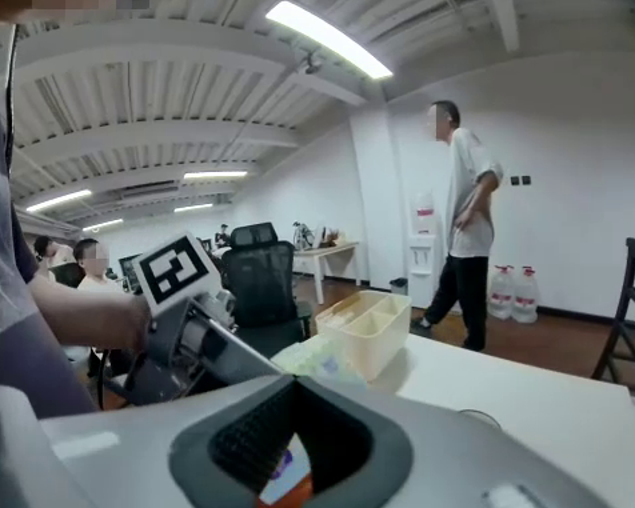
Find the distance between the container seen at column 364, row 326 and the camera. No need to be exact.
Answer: About 0.5 m.
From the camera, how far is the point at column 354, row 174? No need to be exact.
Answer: About 2.9 m.
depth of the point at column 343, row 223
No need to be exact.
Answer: About 3.2 m.
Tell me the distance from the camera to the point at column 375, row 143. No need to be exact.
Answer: About 2.4 m.
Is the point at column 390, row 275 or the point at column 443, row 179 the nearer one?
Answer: The point at column 443, row 179.
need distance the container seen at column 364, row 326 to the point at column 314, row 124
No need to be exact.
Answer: About 3.6 m.
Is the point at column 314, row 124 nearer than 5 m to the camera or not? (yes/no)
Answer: Yes.
